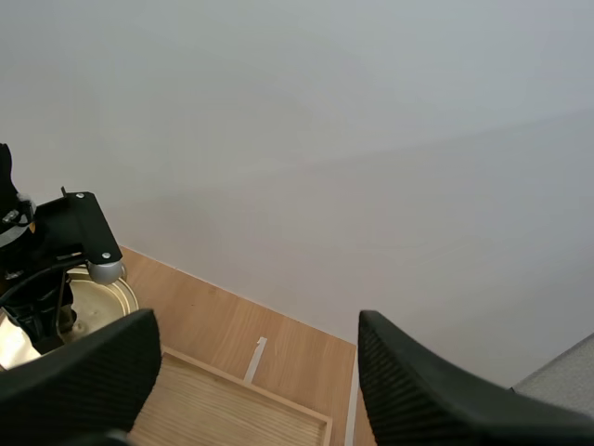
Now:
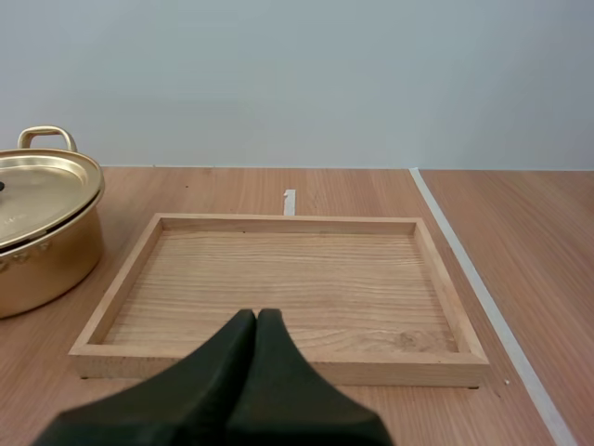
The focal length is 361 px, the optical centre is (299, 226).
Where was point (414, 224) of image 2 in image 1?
[325, 423]
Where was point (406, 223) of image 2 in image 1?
[321, 420]
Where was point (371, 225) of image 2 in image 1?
[298, 411]
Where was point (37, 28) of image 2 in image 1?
[131, 172]
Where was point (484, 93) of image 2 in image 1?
[425, 330]
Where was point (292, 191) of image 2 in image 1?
[264, 340]
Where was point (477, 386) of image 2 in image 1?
out of view
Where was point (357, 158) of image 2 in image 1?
[323, 325]
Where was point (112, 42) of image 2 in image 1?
[179, 199]
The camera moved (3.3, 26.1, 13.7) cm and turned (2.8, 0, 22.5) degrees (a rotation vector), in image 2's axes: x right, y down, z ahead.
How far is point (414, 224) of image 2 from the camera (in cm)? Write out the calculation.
Same point in image 1: (325, 423)
Lens distortion: small
With the camera's turn undone = (325, 423) rotated by (-2.8, 0, -22.5) degrees = (405, 420)
Shift in y = 420 − 224 = 196 px
Pixels from centre = 420 − 226 = 194 px
Depth = (focal length × move down − pixels from centre × move ahead) ÷ shift = (361 × 26.1 − 194 × 13.7) ÷ 196 = (9422.1 − 2657.8) ÷ 196 = 6764.3 ÷ 196 = 34.5 cm
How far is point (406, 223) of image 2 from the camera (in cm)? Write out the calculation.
Same point in image 1: (321, 420)
Lens distortion: small
With the camera's turn undone = (321, 420) rotated by (-2.8, 0, -22.5) degrees = (400, 419)
Shift in y = 419 − 223 = 196 px
Pixels from centre = 419 − 226 = 193 px
Depth = (focal length × move down − pixels from centre × move ahead) ÷ shift = (361 × 26.1 − 193 × 13.7) ÷ 196 = (9422.1 − 2644.1) ÷ 196 = 6778 ÷ 196 = 34.6 cm
